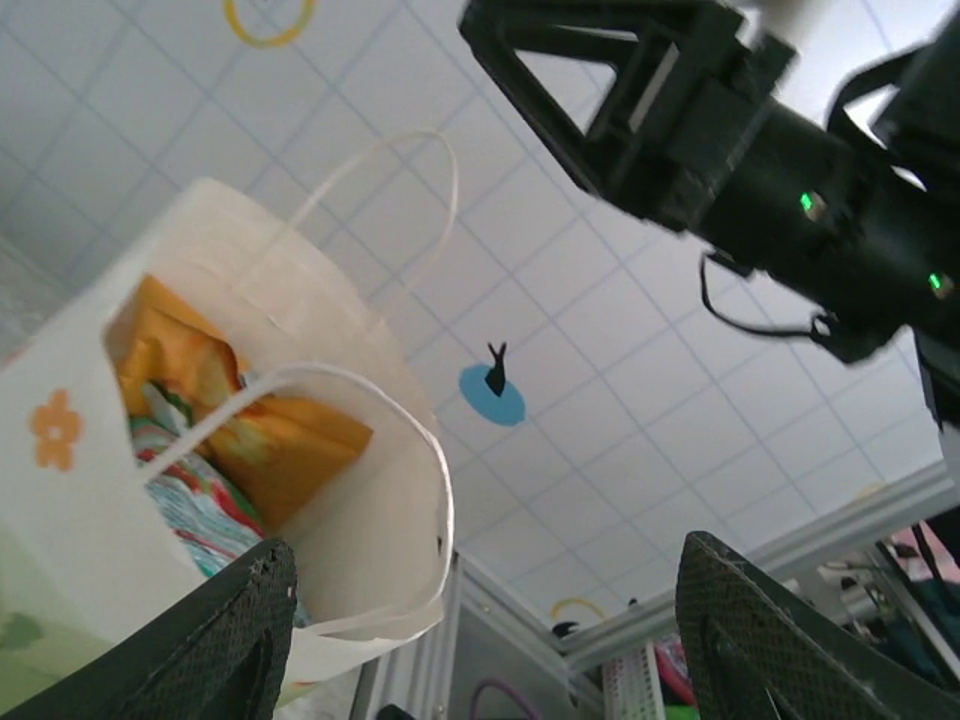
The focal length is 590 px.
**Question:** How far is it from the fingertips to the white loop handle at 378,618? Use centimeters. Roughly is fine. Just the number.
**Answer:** 12

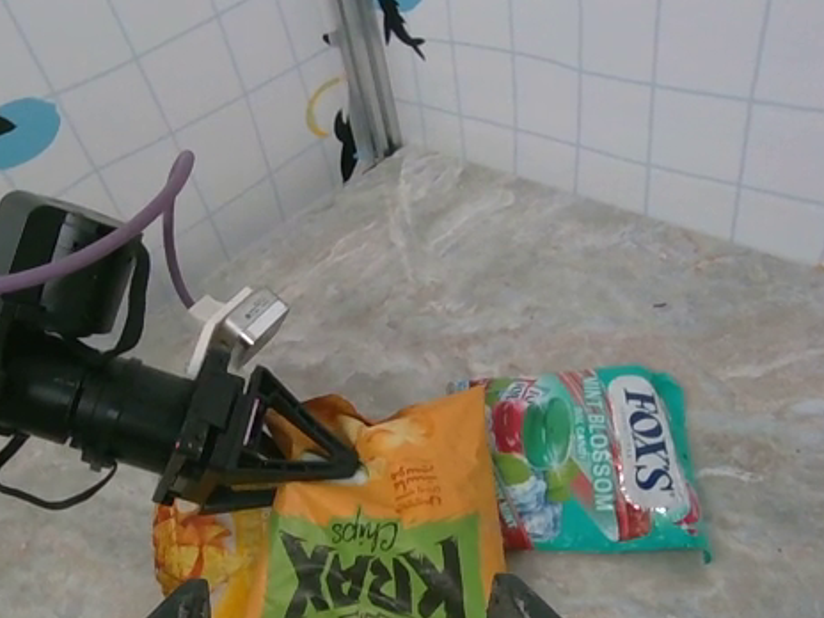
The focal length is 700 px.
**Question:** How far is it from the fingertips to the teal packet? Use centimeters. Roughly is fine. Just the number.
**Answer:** 35

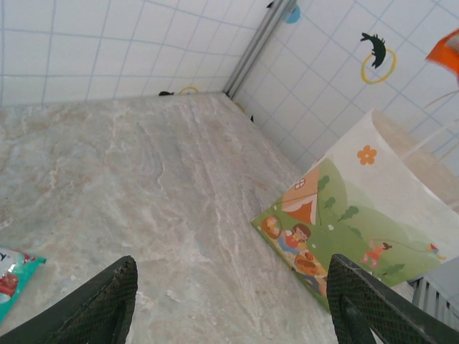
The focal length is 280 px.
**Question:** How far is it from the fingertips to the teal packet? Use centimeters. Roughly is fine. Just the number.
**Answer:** 29

